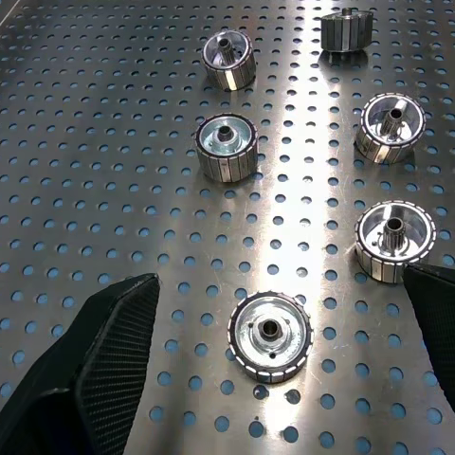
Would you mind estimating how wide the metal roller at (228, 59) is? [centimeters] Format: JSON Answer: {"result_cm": 3.5}
